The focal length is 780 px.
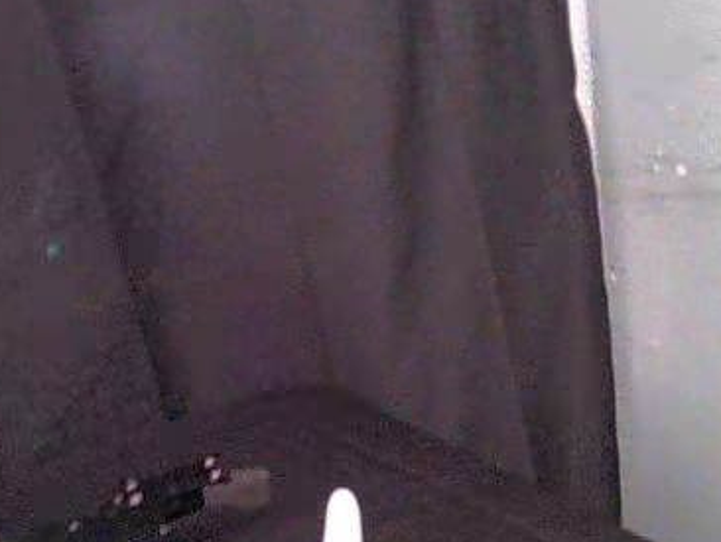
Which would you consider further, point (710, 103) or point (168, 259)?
point (168, 259)

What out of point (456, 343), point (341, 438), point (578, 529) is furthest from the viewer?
point (456, 343)

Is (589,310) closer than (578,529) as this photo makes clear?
No

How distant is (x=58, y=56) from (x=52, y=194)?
126 mm

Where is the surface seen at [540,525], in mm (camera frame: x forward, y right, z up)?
(526, 121, -172)

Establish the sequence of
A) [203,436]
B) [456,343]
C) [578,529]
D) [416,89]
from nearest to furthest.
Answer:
[578,529], [203,436], [416,89], [456,343]

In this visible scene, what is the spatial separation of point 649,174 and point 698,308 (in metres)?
0.139

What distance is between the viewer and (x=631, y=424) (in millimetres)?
884

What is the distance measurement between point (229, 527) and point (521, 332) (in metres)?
0.419

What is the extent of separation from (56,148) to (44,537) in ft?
1.514

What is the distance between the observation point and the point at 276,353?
0.854 meters

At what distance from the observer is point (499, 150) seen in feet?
2.726

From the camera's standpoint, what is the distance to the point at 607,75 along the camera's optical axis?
80.9 cm

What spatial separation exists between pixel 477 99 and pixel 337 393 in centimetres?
33.6

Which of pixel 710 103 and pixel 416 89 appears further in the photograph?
pixel 416 89

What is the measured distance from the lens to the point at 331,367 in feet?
2.865

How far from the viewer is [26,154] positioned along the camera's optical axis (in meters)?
0.705

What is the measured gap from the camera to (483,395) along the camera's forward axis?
2.932ft

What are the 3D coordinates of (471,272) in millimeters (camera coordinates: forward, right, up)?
(862, 119, -4)

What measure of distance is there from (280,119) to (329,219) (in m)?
0.116

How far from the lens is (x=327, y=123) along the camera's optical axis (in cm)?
80.5

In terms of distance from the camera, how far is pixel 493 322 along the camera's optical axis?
2.877 feet

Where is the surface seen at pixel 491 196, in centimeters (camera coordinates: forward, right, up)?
(84.3, 13.6, 7.7)
